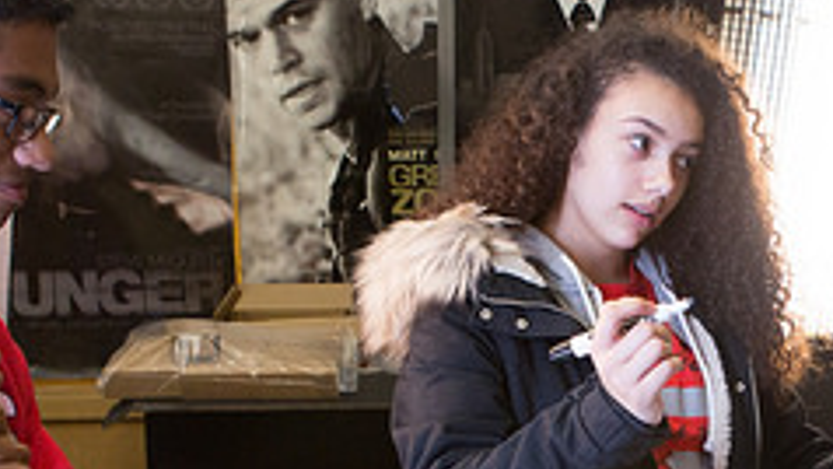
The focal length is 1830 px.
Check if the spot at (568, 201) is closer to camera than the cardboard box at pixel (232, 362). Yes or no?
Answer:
yes
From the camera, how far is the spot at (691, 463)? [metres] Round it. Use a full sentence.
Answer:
Relative to the camera, the spot at (691, 463) sits at a depth of 2.11 metres.
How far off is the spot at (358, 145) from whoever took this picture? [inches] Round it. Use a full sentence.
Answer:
Measured from the camera, the spot at (358, 145) is 143 inches away.
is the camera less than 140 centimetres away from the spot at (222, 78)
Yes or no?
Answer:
no
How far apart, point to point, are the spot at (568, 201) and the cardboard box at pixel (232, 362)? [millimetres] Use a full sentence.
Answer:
The segment joining the spot at (568, 201) and the cardboard box at pixel (232, 362) has a length of 1225 millimetres.
